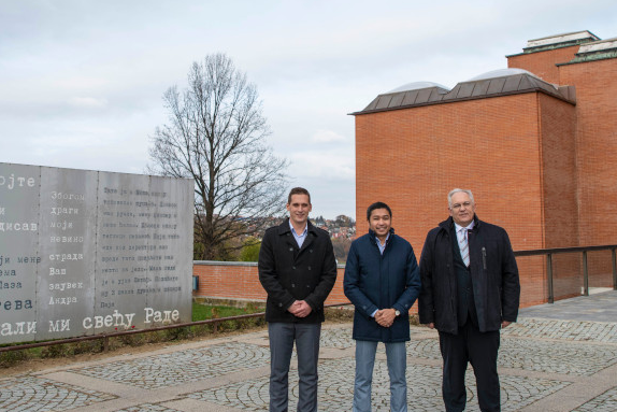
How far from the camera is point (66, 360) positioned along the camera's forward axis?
333 inches

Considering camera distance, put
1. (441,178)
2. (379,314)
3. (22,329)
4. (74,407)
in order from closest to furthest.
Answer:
(379,314)
(74,407)
(22,329)
(441,178)

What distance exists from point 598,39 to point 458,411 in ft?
102

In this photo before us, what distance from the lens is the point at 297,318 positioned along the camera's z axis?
16.7 feet

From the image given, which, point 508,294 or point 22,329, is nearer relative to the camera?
point 508,294

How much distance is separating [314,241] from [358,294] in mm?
523

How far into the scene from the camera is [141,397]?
6417 millimetres

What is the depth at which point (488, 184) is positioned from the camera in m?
22.6

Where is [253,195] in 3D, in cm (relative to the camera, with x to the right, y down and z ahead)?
(-258, -51, 3132)

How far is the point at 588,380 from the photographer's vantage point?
23.4 ft

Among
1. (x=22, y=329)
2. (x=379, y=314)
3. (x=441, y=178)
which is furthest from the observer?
(x=441, y=178)

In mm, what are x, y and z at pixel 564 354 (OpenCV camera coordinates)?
(3209, 1850, 8814)

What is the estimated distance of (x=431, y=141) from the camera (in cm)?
2407

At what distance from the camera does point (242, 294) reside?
22898 millimetres

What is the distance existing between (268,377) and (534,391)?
107 inches

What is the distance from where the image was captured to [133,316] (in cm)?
1040

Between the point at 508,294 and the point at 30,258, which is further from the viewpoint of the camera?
the point at 30,258

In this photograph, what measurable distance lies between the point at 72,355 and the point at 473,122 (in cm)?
1733

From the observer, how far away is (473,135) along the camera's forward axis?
23.0 m

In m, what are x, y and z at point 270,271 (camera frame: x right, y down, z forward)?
(-0.29, 0.49, 5.14)

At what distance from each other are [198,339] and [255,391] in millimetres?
3803

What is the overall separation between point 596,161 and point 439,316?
69.4 feet

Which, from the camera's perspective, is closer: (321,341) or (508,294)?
(508,294)
